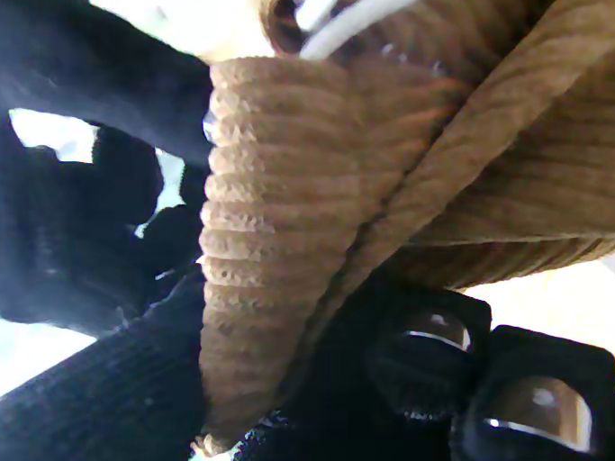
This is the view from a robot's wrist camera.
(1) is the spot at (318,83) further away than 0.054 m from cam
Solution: yes
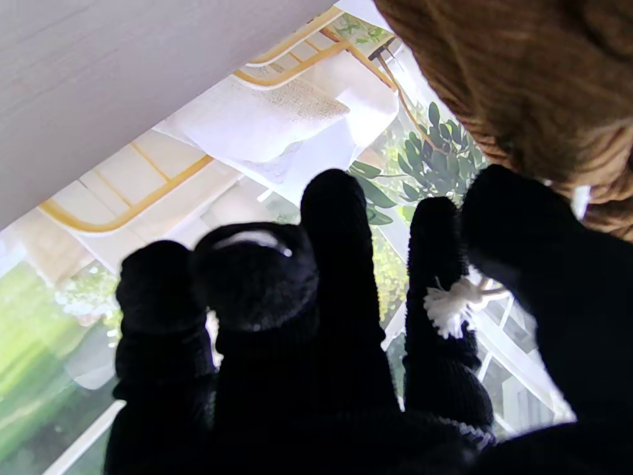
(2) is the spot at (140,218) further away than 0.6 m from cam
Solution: no
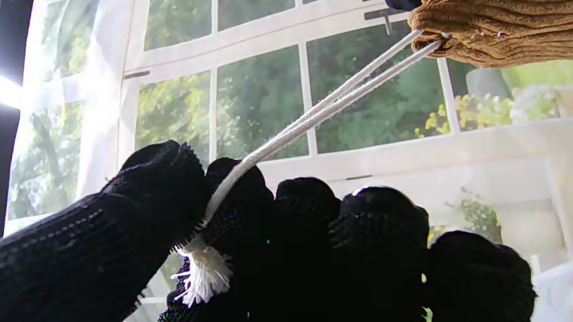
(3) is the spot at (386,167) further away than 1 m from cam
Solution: no
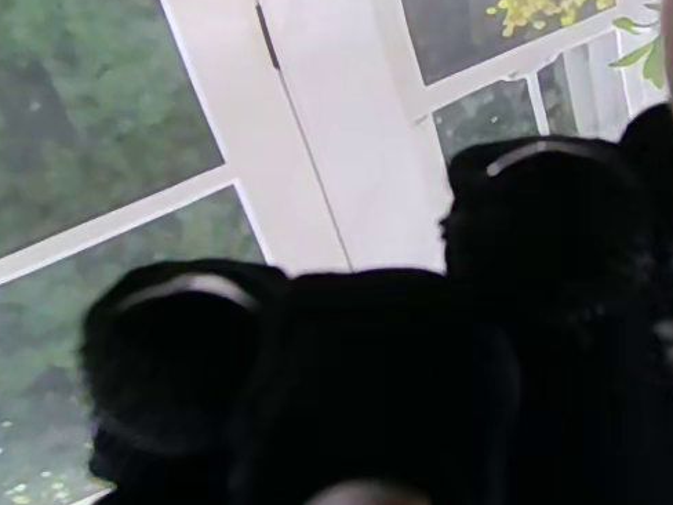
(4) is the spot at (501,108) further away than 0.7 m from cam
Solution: no
